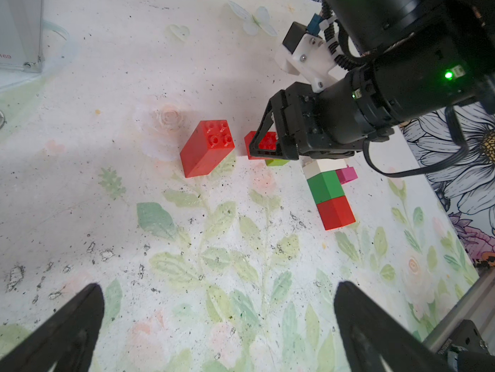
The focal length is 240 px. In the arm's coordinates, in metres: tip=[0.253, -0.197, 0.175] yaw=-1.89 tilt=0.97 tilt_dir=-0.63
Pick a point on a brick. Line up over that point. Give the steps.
Brick: pixel (209, 144)
Spot straight below the gripper: (152, 287)
Error right in the image ≈ 0.030 m
Error up in the image ≈ 0.122 m
Image right, in the arm's axes = (cos(yaw), sin(yaw)) = (cos(-1.89), sin(-1.89)) = (-0.314, -0.949)
Image up, in the arm's axes = (-sin(yaw), cos(yaw)) = (0.949, -0.314)
Move = error right × image right + error up × image up = 0.030 × (-0.314, -0.949) + 0.122 × (0.949, -0.314) = (0.106, -0.067) m
New position = tip + move = (0.253, -0.197) + (0.106, -0.067) = (0.359, -0.264) m
Distance to move = √(0.106² + (-0.067)²) = 0.125 m
Lined up to begin with (within 0.02 m)? 0.125 ≥ 0.02, so no
